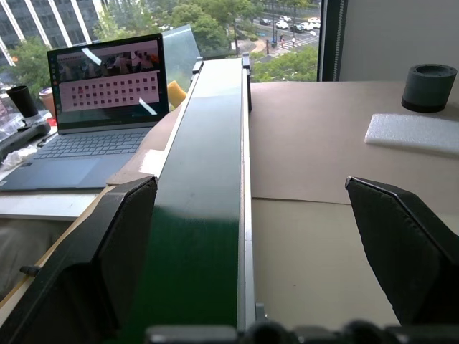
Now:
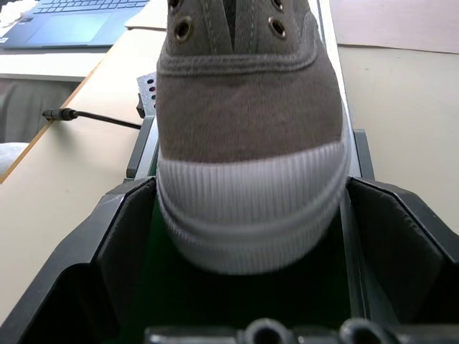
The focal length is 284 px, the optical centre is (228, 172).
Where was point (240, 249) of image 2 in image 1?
out of view
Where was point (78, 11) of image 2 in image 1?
[72, 156]
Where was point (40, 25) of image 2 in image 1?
[37, 169]
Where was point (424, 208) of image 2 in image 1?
on the gripper
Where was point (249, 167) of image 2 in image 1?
out of view
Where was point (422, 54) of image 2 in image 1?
[337, 206]
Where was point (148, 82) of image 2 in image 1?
hidden
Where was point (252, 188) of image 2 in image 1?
out of view
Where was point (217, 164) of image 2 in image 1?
out of view
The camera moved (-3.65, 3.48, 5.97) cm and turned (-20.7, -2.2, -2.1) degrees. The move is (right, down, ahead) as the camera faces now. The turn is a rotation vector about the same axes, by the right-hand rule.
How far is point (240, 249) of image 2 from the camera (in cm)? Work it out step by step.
Match in image 1: out of view, so can't triangulate
Depth by eye ≈ 7.8 cm
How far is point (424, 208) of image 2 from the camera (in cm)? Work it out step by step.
Match in image 1: it moves with the camera, so can't triangulate
Depth by eye ≈ 7.0 cm
